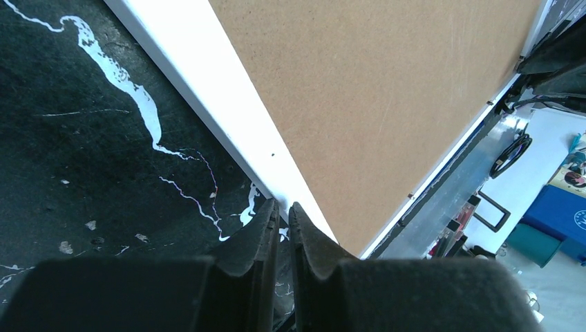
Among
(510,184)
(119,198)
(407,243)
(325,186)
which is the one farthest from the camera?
(510,184)

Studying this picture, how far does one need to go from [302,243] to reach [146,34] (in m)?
0.073

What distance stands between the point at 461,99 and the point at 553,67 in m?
0.162

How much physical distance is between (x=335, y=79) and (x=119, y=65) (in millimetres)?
92

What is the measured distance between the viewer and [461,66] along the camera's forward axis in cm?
23.5

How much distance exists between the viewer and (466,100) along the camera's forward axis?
0.285 meters

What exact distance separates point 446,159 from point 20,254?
1.192 ft

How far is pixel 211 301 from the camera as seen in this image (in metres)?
0.040

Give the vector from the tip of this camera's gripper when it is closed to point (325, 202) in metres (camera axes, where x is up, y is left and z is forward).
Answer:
(-0.004, -0.027, 0.047)

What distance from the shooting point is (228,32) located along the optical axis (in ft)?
0.320

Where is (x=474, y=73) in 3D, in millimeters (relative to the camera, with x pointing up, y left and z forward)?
(85, -166, 263)

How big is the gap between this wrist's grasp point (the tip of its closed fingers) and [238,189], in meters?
0.028

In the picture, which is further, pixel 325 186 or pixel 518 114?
pixel 518 114

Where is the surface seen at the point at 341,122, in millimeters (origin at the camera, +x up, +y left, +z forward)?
(26, -30, 166)

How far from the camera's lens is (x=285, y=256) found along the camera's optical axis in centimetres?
23.9

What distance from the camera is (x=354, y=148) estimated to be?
7.42 inches

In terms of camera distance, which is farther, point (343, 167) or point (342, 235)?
point (342, 235)

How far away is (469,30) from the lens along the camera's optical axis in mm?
215

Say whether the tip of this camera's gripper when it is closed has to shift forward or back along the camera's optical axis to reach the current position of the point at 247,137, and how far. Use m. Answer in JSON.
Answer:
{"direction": "back", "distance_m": 0.033}

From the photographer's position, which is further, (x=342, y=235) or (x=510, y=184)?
(x=510, y=184)

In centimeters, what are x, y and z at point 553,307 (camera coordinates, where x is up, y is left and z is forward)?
(-100.5, -193.6, 214.6)

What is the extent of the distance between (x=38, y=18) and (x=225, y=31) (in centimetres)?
4.9

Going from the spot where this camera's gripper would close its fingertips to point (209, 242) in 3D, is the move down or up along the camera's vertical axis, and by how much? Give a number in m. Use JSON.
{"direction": "down", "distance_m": 0.024}

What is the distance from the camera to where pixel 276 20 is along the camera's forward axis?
0.107m

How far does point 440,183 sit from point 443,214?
242 millimetres

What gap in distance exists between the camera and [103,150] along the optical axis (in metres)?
0.103

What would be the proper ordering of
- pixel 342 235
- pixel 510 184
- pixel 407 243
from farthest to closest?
pixel 510 184
pixel 407 243
pixel 342 235
